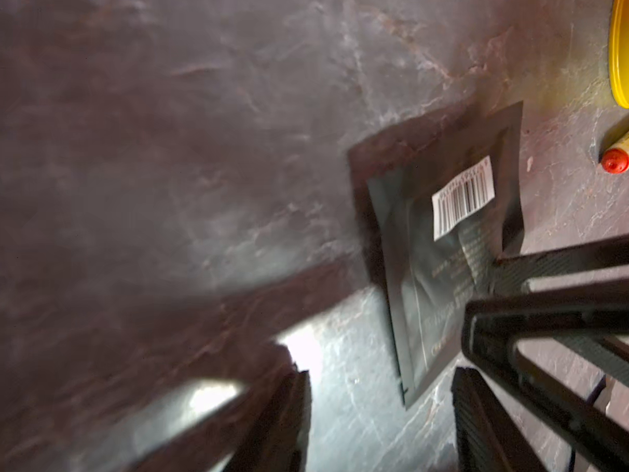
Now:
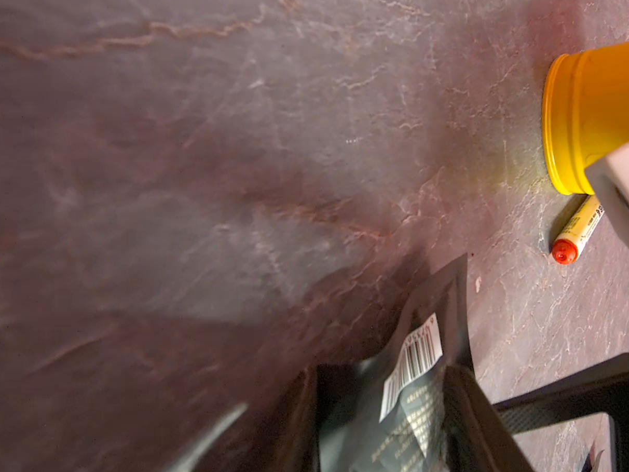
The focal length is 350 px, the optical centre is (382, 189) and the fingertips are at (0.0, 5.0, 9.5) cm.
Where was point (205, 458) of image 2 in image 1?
[295, 216]
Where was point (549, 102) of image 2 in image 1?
out of view
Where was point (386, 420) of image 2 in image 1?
[441, 241]
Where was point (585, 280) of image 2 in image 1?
[628, 205]
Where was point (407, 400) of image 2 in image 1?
[463, 231]
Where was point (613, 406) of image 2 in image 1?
out of view
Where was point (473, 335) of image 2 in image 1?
[522, 203]
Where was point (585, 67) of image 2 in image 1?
out of view
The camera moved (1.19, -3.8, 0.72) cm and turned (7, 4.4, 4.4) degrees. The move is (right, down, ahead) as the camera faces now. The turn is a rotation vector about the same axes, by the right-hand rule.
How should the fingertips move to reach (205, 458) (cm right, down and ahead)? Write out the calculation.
Same point in image 1: (295, 216)
Lens distortion: small
Corrected for the turn = (295, 216) rotated by (-7, -4.4, -4.4) degrees = (268, 269)
Parallax in y = 269 − 458 = -189 px
Pixels from centre = 269 − 189 = 80 px
Depth = (focal length × move down − pixels from centre × move ahead) ÷ parallax = (350 × (-3.8) − 80 × 0.72) ÷ (-189) = (-1330 − 57.6) ÷ (-189) = -1387.6 ÷ (-189) = 7.3 cm
Right of the camera ≈ -3.7 cm
Down from the camera ≈ 5.3 cm
Offset = (right, down, depth) − fingertips = (-3.7, 5.3, 7.3) − (0.0, 5.0, 9.5) = (-3.7, 0.3, -2.2) cm
Is that point where the fingertips would close? maybe
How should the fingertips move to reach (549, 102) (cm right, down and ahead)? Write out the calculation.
Same point in image 1: out of view, so can't triangulate
Depth ≈ 21.8 cm
Right of the camera ≈ 10.4 cm
Down from the camera ≈ -5.1 cm
Offset = (right, down, depth) − fingertips = (10.4, -5.1, 21.8) − (0.0, 5.0, 9.5) = (10.4, -10.1, 12.3) cm
Is that point where the fingertips would close? no
